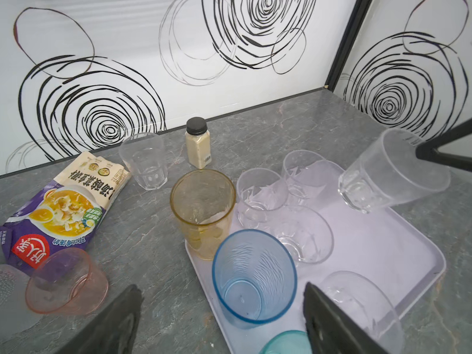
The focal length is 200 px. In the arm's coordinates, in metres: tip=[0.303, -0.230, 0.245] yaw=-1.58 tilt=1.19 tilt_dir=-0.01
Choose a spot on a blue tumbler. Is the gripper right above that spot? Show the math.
Blue tumbler: pixel (253, 276)
Where the gripper would land: (219, 341)
Error right in the image ≈ 0.052 m
Error up in the image ≈ 0.071 m
Image right, in the arm's axes = (cos(yaw), sin(yaw)) = (cos(-1.58), sin(-1.58)) = (-0.009, -1.000)
Image up, in the arm's axes = (-sin(yaw), cos(yaw)) = (1.000, -0.009)
Move = error right * image right + error up * image up = 0.052 * (-0.009, -1.000) + 0.071 * (1.000, -0.009) = (0.071, -0.053) m
New position = tip + move = (0.303, -0.230) + (0.071, -0.053) = (0.374, -0.283) m
Length of the move = sqrt(0.071^2 + (-0.053)^2) = 0.089 m
Lined up (within 0.02 m)? 0.089 >= 0.02, so no
